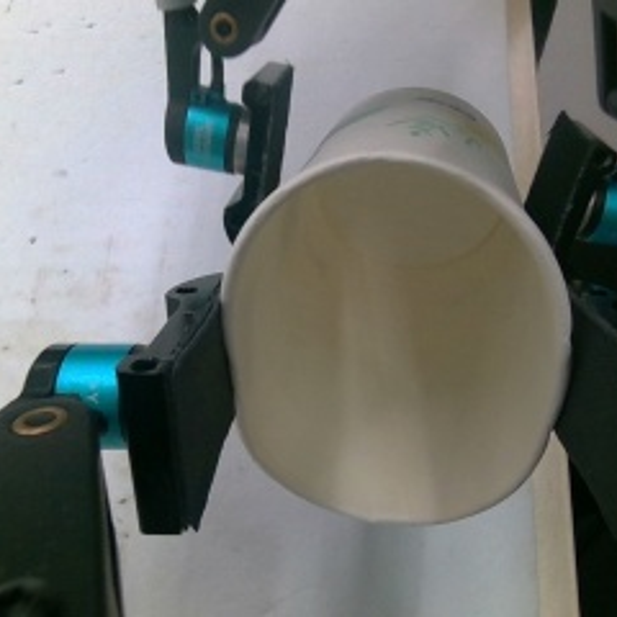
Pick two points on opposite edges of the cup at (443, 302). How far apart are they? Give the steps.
Physical size ≈ 5.3 cm
Endpoints: (227, 331), (564, 286)
Apparent size = √((564 - 227)² + (331 - 286)²) = 340 px
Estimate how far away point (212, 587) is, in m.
0.188
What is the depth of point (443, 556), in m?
0.188
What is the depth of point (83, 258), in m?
0.227
